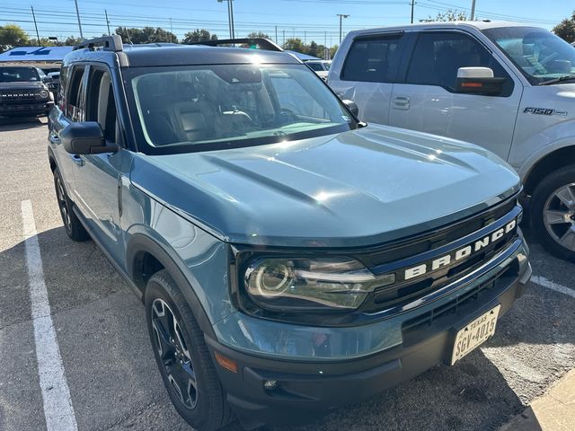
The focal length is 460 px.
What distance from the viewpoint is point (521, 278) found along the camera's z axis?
2.33 m

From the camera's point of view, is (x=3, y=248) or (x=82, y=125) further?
(x=3, y=248)

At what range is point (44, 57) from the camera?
39344mm

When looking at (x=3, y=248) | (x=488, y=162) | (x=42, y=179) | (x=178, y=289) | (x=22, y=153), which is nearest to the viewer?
(x=178, y=289)

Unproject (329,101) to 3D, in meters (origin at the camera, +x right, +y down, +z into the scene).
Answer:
(0.32, -0.86, 3.48)

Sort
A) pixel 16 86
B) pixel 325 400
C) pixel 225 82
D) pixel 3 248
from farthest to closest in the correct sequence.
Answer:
pixel 16 86, pixel 3 248, pixel 225 82, pixel 325 400

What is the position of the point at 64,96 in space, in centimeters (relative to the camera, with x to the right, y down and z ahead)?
(-216, -115, 445)

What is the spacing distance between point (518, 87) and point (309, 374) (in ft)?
11.4

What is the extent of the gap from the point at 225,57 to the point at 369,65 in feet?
8.50

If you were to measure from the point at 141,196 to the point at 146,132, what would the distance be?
474mm

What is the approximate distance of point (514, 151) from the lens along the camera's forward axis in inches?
161

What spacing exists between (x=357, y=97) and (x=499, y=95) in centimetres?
165

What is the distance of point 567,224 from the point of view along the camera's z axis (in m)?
3.91

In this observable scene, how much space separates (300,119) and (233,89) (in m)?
0.50

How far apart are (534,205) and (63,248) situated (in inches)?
177

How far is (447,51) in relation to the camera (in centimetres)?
461

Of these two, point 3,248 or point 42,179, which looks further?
point 42,179

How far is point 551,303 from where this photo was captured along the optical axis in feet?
10.9

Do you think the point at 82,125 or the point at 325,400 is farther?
the point at 82,125

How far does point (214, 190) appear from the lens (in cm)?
195

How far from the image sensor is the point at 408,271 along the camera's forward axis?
5.84 ft

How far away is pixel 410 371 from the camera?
1831 millimetres

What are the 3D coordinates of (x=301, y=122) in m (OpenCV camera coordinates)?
(0.09, -0.63, 3.12)
